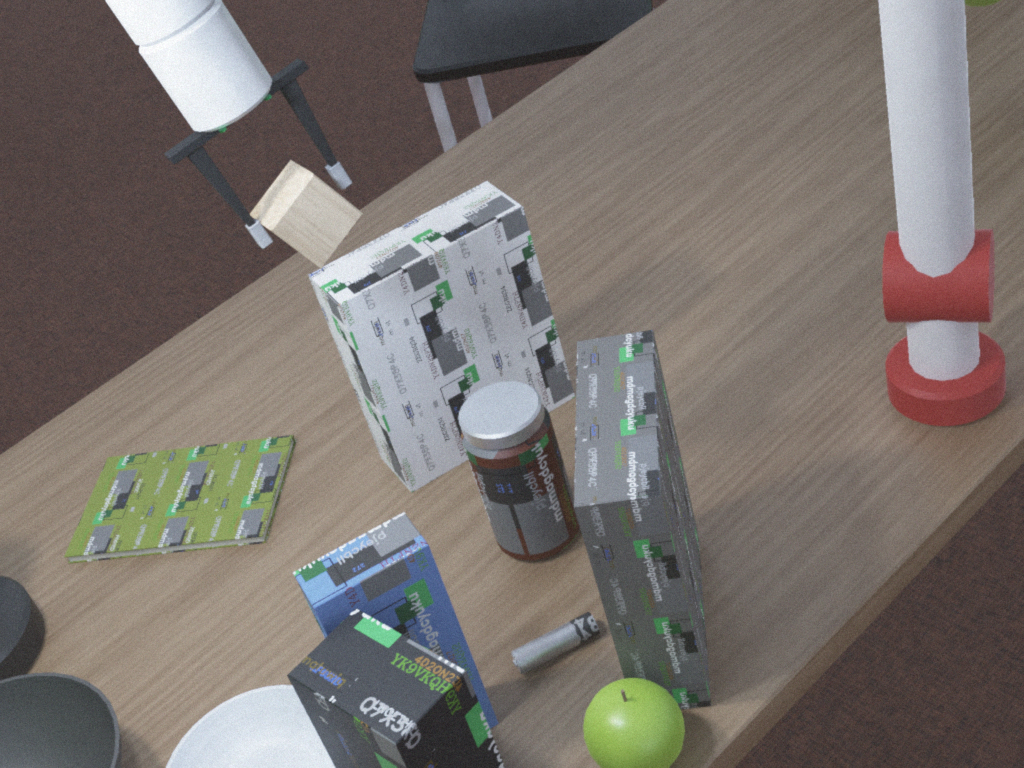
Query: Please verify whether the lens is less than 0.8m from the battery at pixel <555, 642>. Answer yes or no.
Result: No
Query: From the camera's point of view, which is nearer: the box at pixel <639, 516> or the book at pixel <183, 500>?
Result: The box
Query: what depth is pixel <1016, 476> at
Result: 2.11m
